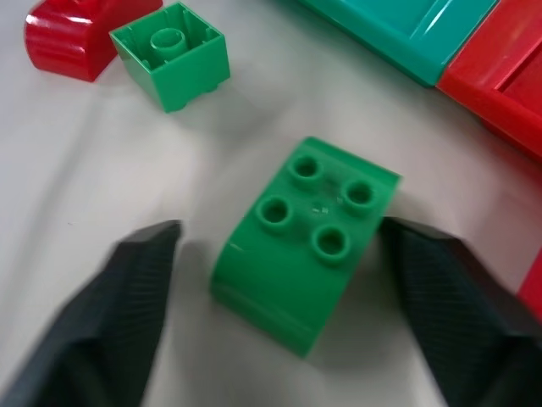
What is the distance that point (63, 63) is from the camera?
133 mm

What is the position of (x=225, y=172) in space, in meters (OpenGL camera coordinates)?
(-0.014, 0.010, -0.114)

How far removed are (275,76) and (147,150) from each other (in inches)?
2.26

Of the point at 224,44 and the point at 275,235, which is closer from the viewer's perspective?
the point at 275,235

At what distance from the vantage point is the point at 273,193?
89 millimetres

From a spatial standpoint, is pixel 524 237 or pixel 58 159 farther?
pixel 58 159

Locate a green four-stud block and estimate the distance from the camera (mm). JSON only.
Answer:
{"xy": [306, 242], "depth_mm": 81}

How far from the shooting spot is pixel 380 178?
0.291 ft

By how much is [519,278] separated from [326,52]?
0.10m

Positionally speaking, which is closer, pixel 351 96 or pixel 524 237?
pixel 524 237

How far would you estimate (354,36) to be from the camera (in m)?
0.12

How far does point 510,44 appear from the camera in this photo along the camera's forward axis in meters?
0.09

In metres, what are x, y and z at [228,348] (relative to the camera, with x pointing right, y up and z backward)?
(-0.010, -0.038, -0.086)

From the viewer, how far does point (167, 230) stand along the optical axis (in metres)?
0.09

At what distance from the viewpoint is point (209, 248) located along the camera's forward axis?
0.10 metres

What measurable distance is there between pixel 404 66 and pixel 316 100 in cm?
3.2

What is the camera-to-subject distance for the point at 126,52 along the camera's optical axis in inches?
4.51

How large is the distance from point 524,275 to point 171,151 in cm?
11.5
